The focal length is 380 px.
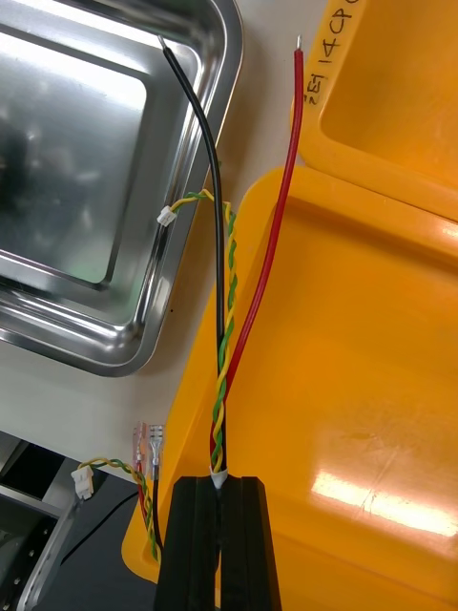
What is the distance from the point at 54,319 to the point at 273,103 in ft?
0.730

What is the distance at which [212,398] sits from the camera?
23.8 centimetres

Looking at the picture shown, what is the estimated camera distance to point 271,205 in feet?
0.630

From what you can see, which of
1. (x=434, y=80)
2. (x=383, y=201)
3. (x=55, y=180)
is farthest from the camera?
(x=55, y=180)

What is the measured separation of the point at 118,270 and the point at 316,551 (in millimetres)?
299

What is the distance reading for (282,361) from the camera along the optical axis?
286 millimetres

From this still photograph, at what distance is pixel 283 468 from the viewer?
0.313m

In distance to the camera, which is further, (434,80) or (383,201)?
(434,80)

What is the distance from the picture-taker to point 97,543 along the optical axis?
91.4cm

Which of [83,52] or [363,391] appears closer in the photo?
[83,52]

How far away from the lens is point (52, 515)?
583 mm

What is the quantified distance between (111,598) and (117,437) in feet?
3.109

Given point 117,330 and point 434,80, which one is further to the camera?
point 117,330

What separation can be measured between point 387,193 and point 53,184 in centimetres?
22.3

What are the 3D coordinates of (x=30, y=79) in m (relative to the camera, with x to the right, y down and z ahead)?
(-0.129, -0.152, 0.251)

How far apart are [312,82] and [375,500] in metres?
0.312

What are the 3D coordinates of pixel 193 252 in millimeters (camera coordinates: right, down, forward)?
(-20, -38, 272)

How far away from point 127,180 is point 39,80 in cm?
8.7

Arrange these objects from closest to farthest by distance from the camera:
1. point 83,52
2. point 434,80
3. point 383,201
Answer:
point 383,201 < point 434,80 < point 83,52

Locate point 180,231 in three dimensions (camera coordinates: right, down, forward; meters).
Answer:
(-0.026, -0.047, 0.242)

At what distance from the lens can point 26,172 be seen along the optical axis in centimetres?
27.1

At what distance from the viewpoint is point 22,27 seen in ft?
0.796

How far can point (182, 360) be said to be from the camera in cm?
29.8
